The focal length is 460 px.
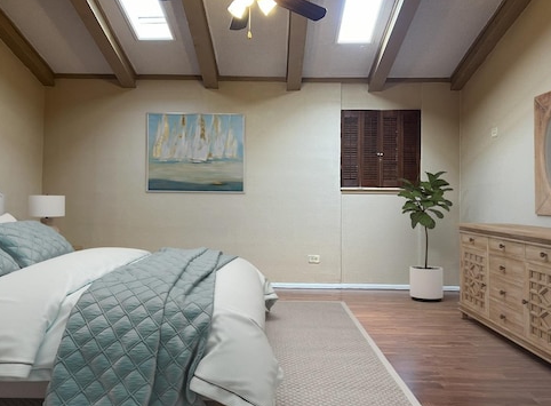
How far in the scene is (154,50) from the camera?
5.12m

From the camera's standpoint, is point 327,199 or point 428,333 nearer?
point 428,333

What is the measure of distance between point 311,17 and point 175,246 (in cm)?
347

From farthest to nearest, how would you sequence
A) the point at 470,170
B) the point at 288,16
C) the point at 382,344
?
the point at 470,170 → the point at 288,16 → the point at 382,344

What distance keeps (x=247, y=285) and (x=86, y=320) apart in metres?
1.06

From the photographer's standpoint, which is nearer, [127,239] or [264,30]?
[264,30]

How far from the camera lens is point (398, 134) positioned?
18.6ft

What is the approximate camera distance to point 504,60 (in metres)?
4.56

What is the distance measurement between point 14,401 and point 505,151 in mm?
4525

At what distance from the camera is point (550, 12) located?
378 centimetres

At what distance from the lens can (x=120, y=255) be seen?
3221 millimetres

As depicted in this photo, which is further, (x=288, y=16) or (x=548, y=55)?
(x=288, y=16)

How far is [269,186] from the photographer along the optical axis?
5696 mm

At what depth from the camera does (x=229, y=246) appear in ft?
18.7

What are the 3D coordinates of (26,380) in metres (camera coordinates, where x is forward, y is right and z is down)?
(2.14, -1.15, 0.82)

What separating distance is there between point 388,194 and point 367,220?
40 centimetres

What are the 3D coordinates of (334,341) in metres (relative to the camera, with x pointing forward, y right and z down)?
(3.53, 0.44, 1.04)

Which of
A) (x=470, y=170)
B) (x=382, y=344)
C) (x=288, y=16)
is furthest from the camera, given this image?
(x=470, y=170)

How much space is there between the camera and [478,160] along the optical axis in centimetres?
521

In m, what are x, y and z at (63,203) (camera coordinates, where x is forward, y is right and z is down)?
(4.89, -2.29, 0.00)

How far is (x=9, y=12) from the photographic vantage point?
4.43 metres

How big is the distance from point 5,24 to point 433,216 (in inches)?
207

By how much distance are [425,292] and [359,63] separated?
271 cm
